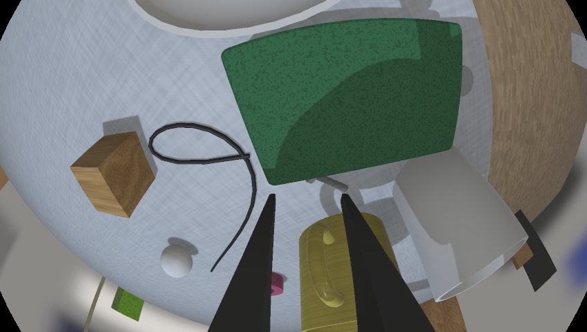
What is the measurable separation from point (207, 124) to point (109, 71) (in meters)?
0.087

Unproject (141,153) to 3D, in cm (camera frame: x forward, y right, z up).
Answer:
(11.8, -11.3, 0.9)

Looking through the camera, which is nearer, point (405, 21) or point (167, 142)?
point (405, 21)

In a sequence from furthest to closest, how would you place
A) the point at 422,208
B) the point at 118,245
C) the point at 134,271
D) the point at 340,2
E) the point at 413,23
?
the point at 134,271
the point at 118,245
the point at 422,208
the point at 340,2
the point at 413,23

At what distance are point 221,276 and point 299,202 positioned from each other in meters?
0.198

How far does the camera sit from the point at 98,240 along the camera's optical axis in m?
0.230

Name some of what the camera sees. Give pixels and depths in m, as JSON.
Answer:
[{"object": "coin", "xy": [466, 81], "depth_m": 0.087}, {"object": "cube", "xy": [114, 173], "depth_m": 0.089}, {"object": "sponge", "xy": [347, 94], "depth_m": 0.068}, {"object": "bolt", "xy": [330, 182], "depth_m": 0.128}, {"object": "ball", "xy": [176, 261], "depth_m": 0.169}, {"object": "mug", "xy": [337, 272], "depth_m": 0.119}]

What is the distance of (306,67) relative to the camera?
63 millimetres

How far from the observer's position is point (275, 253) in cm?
19.8

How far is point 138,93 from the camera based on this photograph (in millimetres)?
94

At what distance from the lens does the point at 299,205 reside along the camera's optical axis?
15.2 centimetres

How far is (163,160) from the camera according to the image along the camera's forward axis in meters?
0.122

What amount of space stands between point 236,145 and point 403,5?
0.127 m

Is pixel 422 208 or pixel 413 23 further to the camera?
pixel 422 208

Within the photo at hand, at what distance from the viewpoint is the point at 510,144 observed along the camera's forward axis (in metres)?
0.820

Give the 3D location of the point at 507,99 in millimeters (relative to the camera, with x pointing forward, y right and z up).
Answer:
(639, 1295, 404)

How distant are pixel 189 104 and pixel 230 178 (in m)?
0.059

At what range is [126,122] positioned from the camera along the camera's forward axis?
0.105 meters
